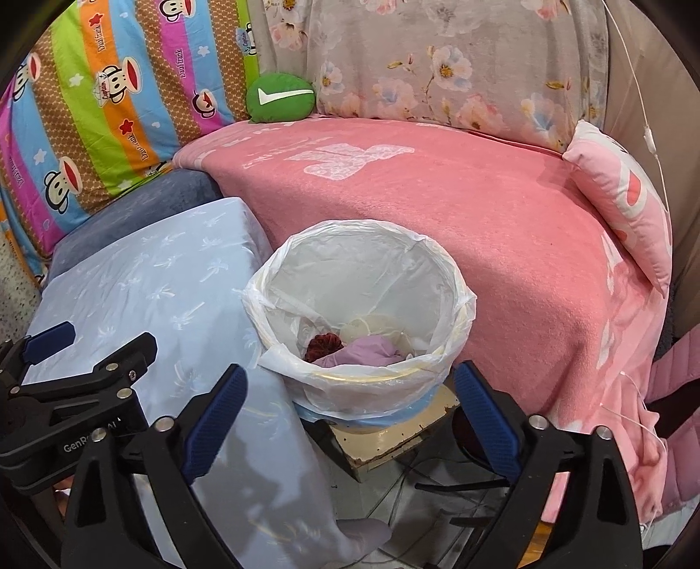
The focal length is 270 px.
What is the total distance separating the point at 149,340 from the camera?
4.77 inches

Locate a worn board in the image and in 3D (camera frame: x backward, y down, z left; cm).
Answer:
(394, 438), at (-40.2, 23.9, -7.0)

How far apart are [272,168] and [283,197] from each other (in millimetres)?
90

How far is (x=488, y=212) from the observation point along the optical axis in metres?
0.35

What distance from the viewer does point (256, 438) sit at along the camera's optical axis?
0.621ft

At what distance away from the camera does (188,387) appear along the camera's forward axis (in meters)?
0.22

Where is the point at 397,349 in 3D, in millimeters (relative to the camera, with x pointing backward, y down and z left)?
(-425, 88, -74)

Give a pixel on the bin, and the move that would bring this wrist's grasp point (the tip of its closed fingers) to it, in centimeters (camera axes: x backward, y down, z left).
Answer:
[363,307], offset (-33.7, -1.5, -1.9)

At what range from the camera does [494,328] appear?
318mm

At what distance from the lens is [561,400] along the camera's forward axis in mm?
248

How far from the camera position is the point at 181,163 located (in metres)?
0.88

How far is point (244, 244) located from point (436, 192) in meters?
0.32

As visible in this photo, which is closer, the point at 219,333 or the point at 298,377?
the point at 298,377

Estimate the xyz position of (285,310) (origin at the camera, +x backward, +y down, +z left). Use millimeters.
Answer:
(-355, 21, 88)

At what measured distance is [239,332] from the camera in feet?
0.88

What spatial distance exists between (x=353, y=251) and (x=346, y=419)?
24.5 centimetres

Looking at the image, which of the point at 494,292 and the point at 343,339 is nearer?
the point at 494,292

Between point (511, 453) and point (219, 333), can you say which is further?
point (219, 333)

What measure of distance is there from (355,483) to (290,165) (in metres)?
0.92

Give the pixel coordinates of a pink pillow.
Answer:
(621,193)
